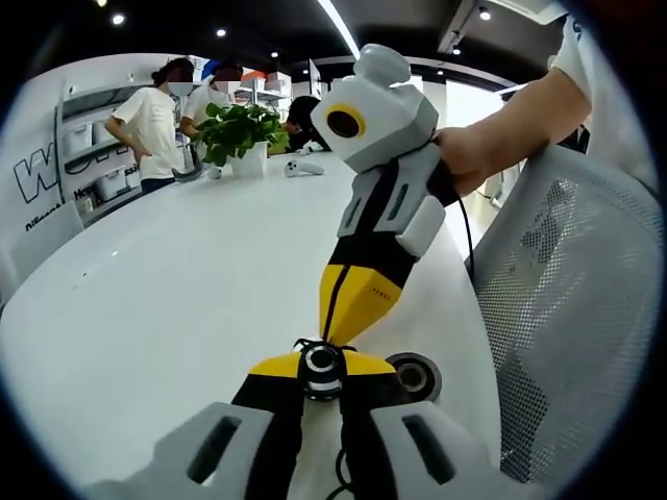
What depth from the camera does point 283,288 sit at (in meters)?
0.211

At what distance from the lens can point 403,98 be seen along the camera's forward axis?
10.6cm

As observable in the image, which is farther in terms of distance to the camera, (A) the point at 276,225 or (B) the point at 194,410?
(A) the point at 276,225

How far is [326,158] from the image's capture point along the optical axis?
110.9 centimetres

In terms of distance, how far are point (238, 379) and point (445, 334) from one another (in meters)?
0.161

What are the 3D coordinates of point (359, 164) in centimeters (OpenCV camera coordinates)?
(2.3, -6.9, 15.9)

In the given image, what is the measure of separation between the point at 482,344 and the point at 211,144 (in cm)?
86.8

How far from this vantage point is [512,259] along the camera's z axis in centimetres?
18.1

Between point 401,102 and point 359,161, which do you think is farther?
point 359,161

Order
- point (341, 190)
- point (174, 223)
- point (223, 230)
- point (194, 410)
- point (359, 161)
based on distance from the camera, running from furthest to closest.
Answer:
point (341, 190) → point (174, 223) → point (223, 230) → point (359, 161) → point (194, 410)

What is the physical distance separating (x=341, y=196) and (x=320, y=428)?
43.7 cm

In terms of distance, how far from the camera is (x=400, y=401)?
61 millimetres

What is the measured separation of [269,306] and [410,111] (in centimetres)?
18.6

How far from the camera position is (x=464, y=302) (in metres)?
0.182

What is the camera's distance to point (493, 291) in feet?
0.629

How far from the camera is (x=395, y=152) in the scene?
0.131 metres

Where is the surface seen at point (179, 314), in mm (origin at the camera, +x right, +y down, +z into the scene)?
(-146, 59, 173)

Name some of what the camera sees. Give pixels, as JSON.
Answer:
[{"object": "ring", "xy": [303, 365]}]
